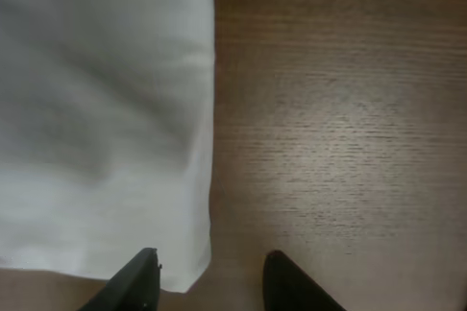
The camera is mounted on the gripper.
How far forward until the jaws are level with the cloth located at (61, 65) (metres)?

0.056m

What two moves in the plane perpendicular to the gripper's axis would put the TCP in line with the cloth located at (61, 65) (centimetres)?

6.0cm left / 5.0cm up

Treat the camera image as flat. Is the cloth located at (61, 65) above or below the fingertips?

above

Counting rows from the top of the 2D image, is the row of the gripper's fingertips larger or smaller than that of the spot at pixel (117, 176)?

larger

